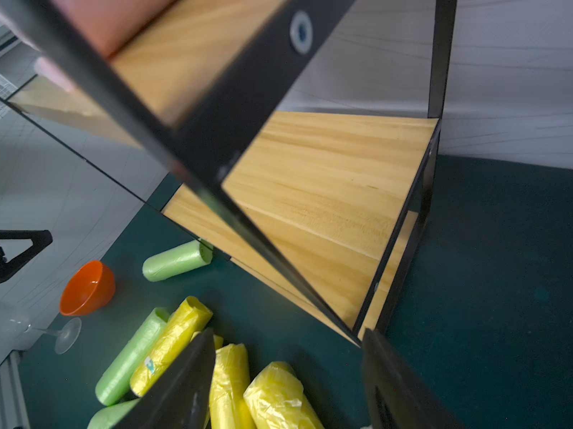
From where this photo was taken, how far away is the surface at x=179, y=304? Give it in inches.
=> 18.2 in
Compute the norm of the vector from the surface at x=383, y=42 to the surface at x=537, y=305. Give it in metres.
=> 0.368 m
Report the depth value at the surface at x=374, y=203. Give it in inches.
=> 8.5 in
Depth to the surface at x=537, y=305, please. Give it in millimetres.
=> 278 mm
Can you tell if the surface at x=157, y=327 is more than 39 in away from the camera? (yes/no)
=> no
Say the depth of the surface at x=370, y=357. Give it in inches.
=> 3.4 in
